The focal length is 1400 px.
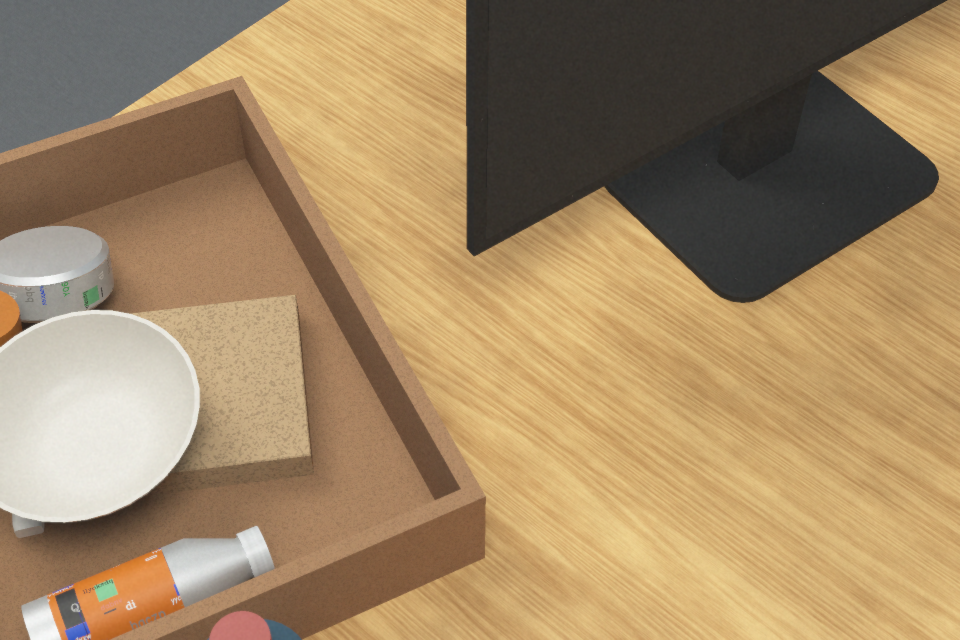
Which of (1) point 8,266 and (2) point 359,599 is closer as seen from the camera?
(2) point 359,599

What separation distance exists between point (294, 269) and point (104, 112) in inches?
46.97

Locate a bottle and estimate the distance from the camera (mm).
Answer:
(147, 588), 801 mm

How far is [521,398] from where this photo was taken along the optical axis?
0.95 meters

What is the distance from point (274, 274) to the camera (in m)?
1.01

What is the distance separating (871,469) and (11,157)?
2.050 feet

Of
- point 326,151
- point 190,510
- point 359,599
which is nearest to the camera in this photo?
point 359,599

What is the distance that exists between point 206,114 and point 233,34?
1223mm

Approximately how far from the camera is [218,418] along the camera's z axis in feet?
2.96

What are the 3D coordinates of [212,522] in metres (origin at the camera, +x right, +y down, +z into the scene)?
(-0.169, 0.128, 0.883)

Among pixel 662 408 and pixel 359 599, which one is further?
pixel 662 408

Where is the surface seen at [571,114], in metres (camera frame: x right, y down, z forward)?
(0.055, -0.125, 0.847)

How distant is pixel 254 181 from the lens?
106.4 cm

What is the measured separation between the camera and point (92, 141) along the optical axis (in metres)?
1.00

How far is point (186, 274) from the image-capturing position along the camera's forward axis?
39.66 inches

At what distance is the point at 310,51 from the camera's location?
115.9cm

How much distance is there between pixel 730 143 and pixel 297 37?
0.38 m

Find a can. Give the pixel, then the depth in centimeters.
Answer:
(55,271), 93.3 centimeters

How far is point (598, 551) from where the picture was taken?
34.45 inches
